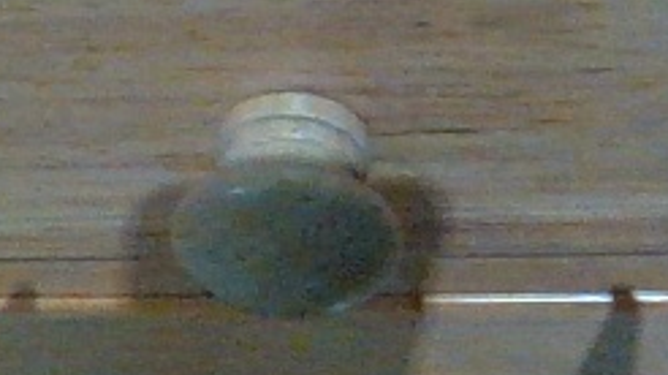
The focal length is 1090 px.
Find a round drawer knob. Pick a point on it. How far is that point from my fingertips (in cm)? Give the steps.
Where the fingertips would meet: pixel (363, 284), depth ≈ 10.2 cm
Round drawer knob: pixel (283, 232), depth ≈ 11.2 cm
Forward = object depth − fingertip depth = 11.2 − 10.2 = 1.0 cm
Right of the fingertips ≈ -0.7 cm
Down from the fingertips ≈ -0.3 cm
Total distance = √(forward² + right² + down²) = √(1.0² + (-0.7)² + (-0.3)²) = 1.3 cm
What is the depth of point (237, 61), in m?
0.114
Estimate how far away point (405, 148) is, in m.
0.124
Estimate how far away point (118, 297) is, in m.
0.149
